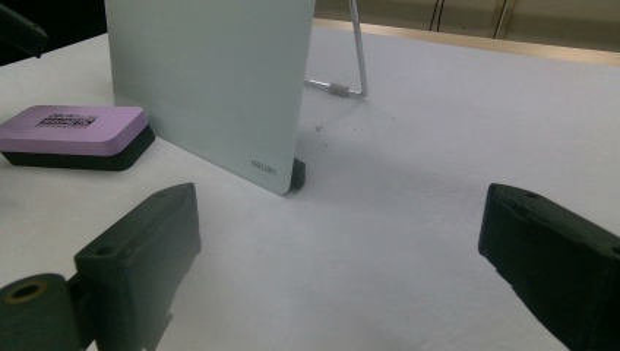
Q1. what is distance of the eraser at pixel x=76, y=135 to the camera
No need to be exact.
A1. 23 centimetres

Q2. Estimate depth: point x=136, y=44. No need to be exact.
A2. 25 centimetres

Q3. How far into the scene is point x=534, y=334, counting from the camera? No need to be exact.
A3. 13 centimetres

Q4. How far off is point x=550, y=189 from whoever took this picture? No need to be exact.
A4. 20 centimetres

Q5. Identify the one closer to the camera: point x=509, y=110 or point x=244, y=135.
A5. point x=244, y=135

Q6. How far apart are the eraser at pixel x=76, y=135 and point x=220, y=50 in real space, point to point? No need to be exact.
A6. 12 centimetres

